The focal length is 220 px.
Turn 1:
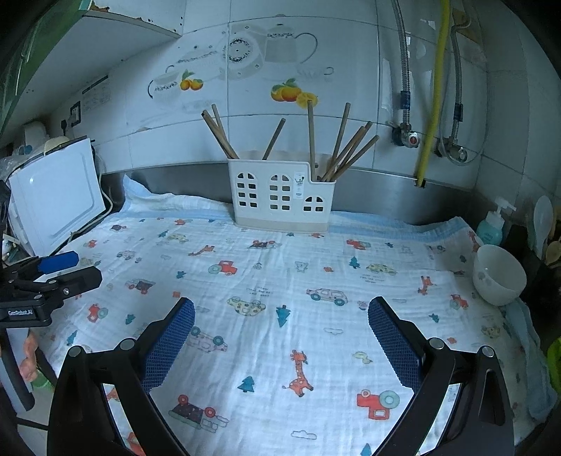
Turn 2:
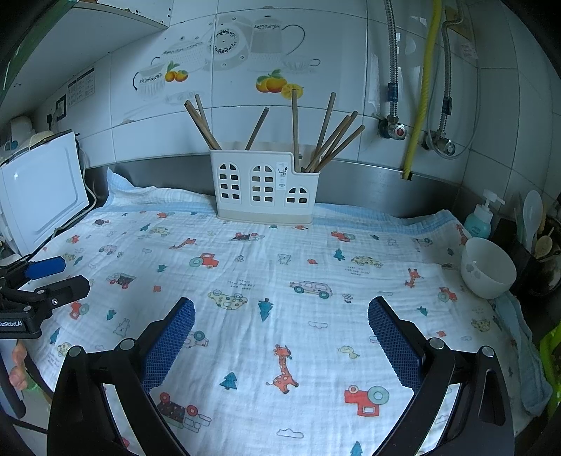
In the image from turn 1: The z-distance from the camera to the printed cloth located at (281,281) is 0.303m.
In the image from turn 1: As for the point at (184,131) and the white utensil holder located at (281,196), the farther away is the point at (184,131).
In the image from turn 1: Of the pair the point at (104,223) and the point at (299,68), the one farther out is the point at (104,223).
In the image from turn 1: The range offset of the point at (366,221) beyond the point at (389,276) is 0.149m.
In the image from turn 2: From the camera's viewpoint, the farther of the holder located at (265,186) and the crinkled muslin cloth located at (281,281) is the holder.
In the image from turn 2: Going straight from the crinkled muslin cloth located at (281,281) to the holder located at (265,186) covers 0.171m.
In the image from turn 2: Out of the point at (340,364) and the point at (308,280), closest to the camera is the point at (340,364).
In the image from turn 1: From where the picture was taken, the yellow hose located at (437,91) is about 0.273m away.
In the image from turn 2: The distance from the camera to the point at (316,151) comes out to 0.367m.
